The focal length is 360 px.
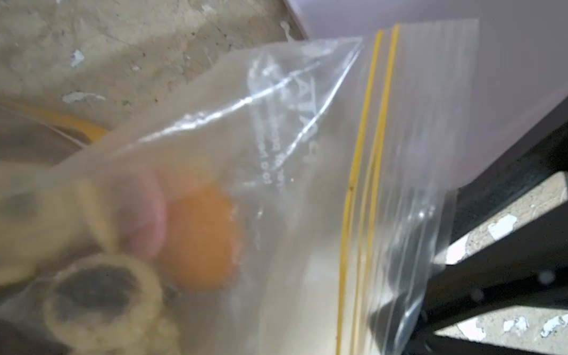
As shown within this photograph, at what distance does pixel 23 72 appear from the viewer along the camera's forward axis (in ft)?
0.49

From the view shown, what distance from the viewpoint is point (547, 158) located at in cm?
8.6

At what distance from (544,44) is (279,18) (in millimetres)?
125

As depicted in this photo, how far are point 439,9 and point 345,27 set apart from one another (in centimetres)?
4.4

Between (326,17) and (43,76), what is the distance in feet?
0.34

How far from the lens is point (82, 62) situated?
0.499 ft

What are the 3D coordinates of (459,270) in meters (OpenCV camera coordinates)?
(0.040, 0.020, 0.074)

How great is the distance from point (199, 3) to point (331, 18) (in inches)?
1.98

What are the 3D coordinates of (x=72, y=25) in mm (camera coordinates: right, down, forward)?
(-71, -49, 153)

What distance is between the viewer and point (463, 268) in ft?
0.24

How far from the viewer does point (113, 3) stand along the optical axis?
0.15m

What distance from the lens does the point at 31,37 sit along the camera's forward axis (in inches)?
5.98

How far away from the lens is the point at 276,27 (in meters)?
0.16

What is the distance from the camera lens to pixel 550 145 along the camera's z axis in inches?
3.37

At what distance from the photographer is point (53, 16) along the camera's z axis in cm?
15.3

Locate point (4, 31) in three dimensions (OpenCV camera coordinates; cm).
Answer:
(-9.2, -4.4, 15.1)

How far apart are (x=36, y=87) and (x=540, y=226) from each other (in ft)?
0.54

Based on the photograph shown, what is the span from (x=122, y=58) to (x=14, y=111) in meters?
0.04
